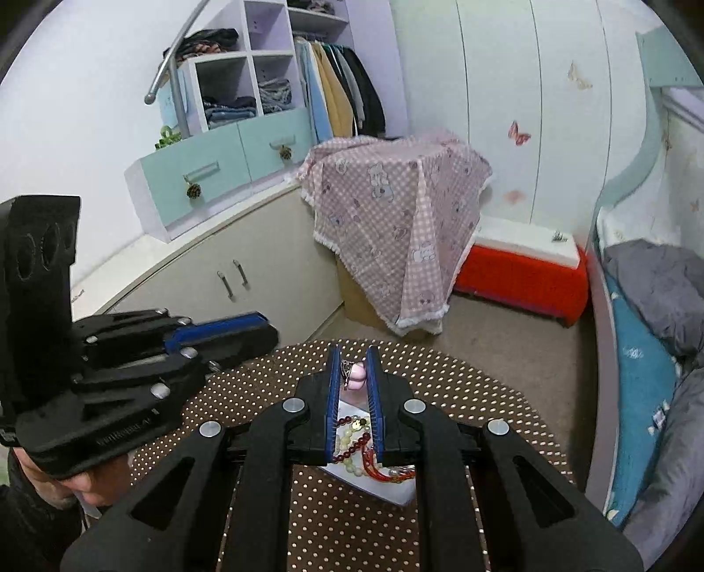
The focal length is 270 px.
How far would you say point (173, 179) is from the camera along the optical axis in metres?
0.662

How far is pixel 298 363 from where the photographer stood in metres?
0.376

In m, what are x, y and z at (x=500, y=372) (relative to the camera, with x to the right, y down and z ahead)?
(0.652, 0.368, 1.023)

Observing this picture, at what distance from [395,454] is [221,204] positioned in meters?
0.961

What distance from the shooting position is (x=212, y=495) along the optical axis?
0.153ft

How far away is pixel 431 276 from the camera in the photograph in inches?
34.94

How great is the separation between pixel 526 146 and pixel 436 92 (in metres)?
0.548

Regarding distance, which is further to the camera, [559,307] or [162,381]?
[559,307]

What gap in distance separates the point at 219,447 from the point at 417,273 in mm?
873

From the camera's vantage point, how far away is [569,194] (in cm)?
102.4

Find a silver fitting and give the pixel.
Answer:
(346, 372)

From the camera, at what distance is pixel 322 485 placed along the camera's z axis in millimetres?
230

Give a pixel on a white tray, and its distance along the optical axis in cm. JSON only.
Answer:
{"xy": [396, 493], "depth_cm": 21.1}

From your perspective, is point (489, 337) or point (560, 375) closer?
point (560, 375)

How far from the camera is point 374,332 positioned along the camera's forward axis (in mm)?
1337

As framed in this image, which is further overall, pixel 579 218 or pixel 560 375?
pixel 579 218

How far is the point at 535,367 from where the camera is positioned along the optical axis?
987mm

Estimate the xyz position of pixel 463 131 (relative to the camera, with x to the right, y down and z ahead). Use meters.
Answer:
(0.605, -0.832, 1.193)

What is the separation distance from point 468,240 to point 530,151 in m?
0.619
